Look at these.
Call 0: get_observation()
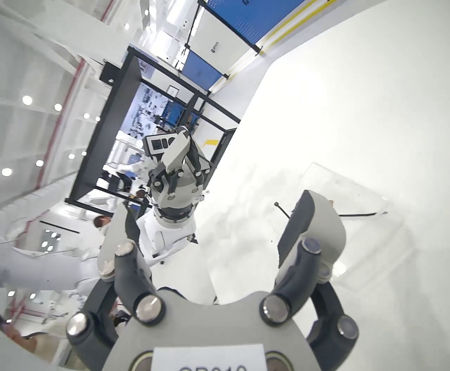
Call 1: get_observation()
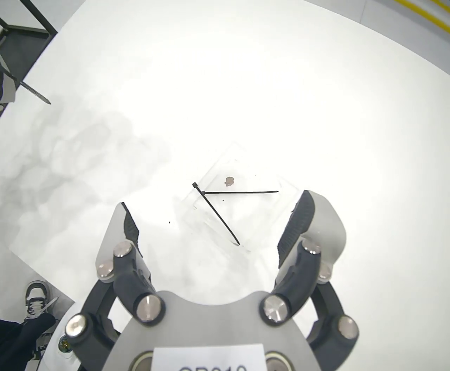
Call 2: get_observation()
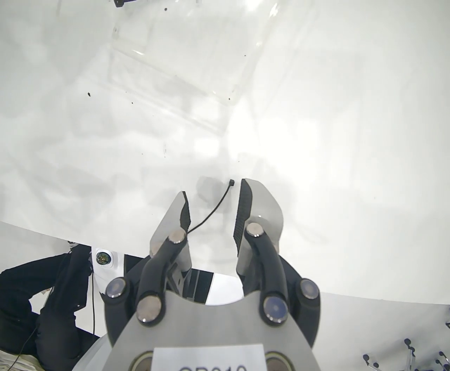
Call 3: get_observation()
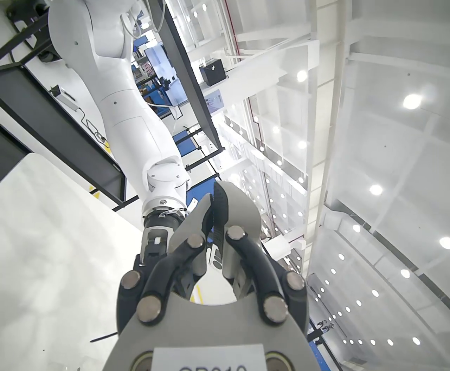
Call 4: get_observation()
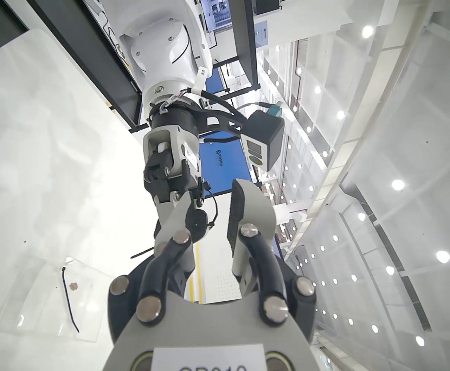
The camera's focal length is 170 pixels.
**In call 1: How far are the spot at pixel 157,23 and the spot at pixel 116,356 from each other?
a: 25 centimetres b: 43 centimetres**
b: 43 centimetres

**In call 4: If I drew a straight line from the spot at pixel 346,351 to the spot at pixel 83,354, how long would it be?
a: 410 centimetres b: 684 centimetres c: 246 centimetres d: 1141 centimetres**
b: 684 centimetres

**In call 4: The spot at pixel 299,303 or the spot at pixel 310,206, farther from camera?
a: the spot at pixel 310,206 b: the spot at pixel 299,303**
a: the spot at pixel 310,206

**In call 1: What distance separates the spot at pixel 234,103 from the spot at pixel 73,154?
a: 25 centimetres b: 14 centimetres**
a: 25 centimetres

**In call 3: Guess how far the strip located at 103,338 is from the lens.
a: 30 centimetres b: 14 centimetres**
a: 30 centimetres

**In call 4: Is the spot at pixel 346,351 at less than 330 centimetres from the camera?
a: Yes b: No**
b: No

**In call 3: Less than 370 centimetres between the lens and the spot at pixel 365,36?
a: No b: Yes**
b: Yes

